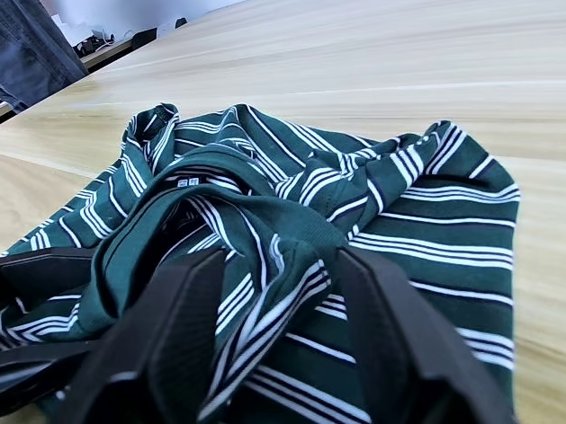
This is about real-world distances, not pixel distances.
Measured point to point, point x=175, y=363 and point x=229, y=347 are 0.038 m apart.
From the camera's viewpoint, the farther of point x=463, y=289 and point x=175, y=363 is point x=463, y=289.
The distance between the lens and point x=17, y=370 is 0.097 m.
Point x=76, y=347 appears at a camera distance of 0.109 m.
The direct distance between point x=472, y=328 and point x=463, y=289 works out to 0.014 m.
